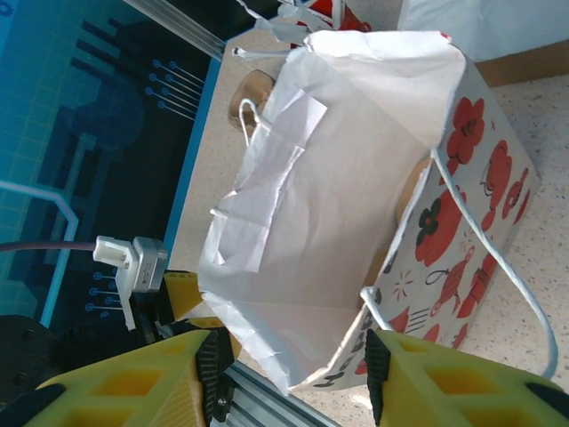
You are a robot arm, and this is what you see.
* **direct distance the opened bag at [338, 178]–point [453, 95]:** 17 centimeters.
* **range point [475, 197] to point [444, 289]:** 7 centimeters.
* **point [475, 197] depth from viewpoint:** 24 centimeters.
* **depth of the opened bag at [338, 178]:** 34 centimeters.
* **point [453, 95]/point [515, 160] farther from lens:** Point [515, 160].
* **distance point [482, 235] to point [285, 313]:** 19 centimeters.
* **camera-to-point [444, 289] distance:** 27 centimeters.
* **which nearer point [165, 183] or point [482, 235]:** Point [482, 235].
